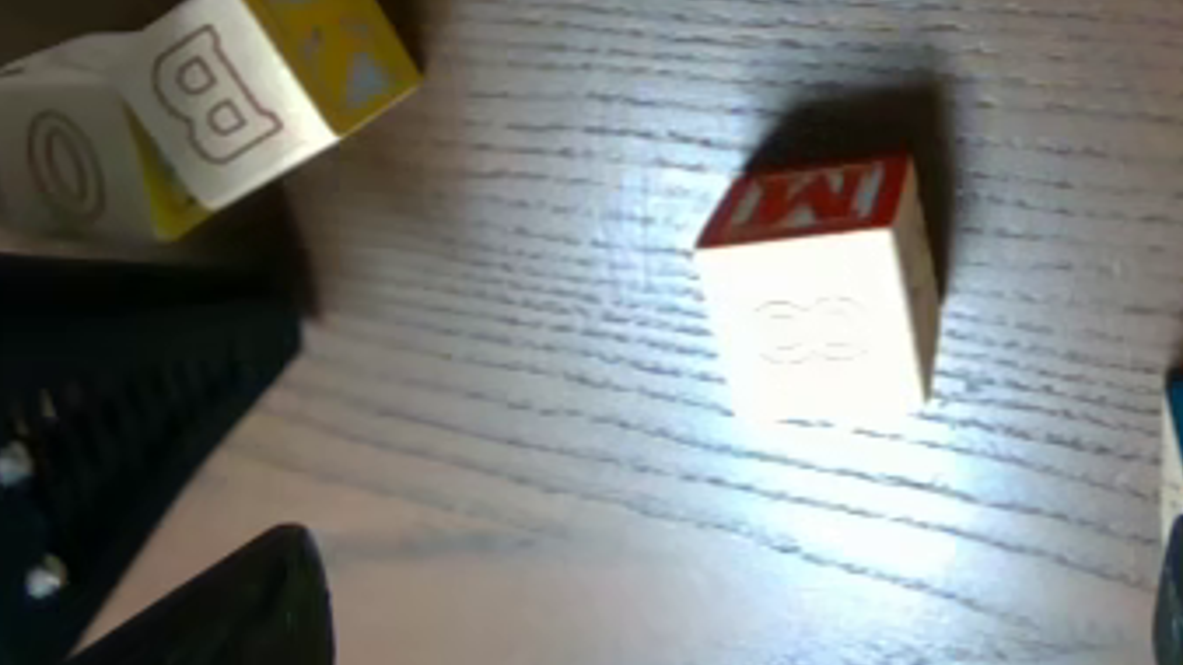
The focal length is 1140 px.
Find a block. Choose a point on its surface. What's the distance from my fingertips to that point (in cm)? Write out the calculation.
Where the fingertips would meet: at (718, 618), depth ≈ 9.5 cm
Block: at (813, 260), depth ≈ 16.3 cm
Ahead = object depth − fingertip depth = 16.3 − 9.5 = 6.8 cm
Right of the fingertips ≈ 1.3 cm
Down from the fingertips ≈ -2.6 cm
Distance = √(ahead² + right² + down²) = √(6.8² + 1.3² + (-2.6)²) = 7.4 cm
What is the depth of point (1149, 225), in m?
0.180
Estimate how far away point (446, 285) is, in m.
0.217
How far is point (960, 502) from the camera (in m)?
0.208
